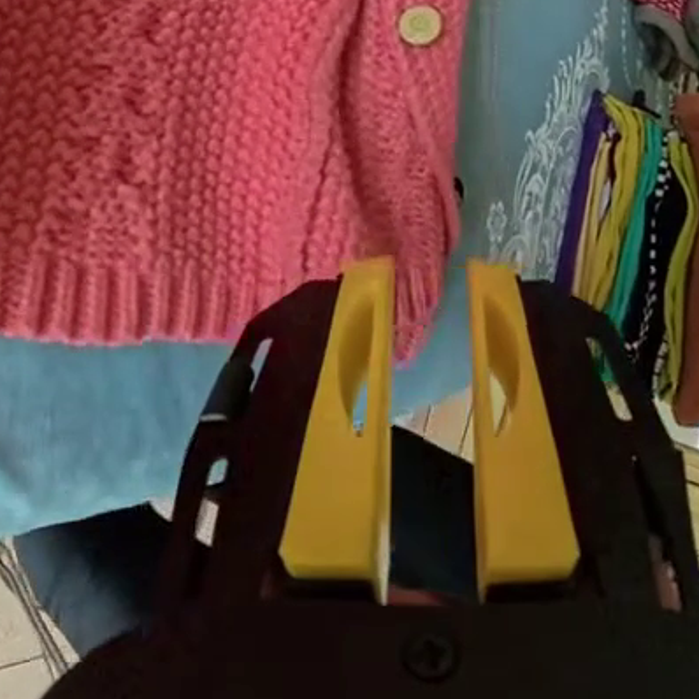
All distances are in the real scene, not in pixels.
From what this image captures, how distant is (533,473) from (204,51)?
17.7cm

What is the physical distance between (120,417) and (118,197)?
8.4 cm

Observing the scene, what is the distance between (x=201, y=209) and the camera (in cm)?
18.5

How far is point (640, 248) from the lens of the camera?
0.473 meters

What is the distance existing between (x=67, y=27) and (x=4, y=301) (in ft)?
0.291

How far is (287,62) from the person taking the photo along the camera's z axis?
172mm

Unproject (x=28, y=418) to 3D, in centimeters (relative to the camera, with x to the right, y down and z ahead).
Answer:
(-11.6, 2.7, 16.1)

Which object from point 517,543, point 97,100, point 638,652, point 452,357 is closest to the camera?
point 638,652

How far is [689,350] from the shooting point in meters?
0.476

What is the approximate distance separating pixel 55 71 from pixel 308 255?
0.385 ft

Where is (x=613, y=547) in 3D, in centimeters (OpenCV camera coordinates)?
(3.7, 3.0, 6.2)

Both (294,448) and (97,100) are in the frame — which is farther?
(97,100)

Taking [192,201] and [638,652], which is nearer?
[638,652]

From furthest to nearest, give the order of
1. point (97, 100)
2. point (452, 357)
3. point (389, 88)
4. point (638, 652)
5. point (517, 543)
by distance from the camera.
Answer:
point (452, 357) > point (389, 88) > point (97, 100) > point (517, 543) > point (638, 652)

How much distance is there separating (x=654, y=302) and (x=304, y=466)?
53.4 cm

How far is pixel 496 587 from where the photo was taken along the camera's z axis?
0.210 ft

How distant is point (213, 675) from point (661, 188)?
0.562 m

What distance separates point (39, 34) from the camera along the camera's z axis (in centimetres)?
11.9

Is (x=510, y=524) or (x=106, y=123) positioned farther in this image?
(x=106, y=123)

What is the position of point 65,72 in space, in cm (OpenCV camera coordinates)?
(-9.5, -8.4, 13.0)

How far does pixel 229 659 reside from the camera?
2.09 inches

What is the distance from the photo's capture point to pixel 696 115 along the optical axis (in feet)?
1.323

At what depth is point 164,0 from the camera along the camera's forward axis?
141 millimetres
